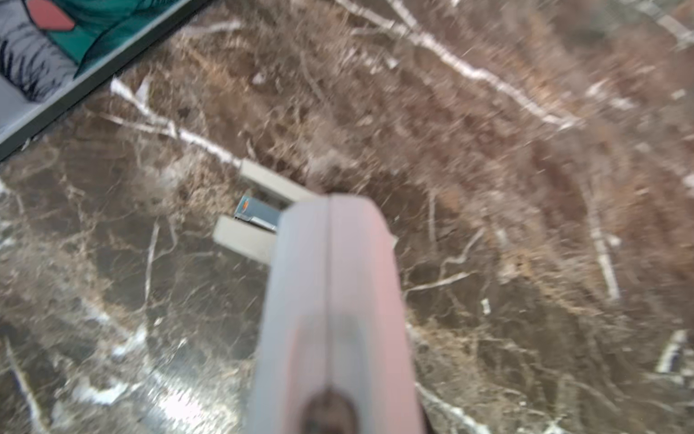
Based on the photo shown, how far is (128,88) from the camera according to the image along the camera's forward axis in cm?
20.0

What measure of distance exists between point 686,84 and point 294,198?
1.319 feet

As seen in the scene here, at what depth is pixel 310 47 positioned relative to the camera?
0.748 feet

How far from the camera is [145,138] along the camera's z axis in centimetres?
19.7

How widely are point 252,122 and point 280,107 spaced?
22 millimetres

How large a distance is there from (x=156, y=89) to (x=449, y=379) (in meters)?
0.265

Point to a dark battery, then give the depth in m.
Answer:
[255, 214], 0.178 m

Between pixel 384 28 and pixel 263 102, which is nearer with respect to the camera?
pixel 263 102

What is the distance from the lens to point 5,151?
22.5 cm

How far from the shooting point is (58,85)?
23.3cm

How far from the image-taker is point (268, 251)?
0.569ft

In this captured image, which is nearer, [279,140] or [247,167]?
[247,167]

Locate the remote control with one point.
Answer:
(331, 300)

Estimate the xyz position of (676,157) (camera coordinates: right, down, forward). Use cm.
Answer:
(30.0, -5.2, 27.3)

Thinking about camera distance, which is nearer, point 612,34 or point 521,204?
point 521,204

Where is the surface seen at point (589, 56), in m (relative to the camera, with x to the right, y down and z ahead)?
(0.230, -0.143, 0.276)

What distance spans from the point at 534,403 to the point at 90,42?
404mm

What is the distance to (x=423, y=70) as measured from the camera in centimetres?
24.2

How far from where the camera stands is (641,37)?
292mm
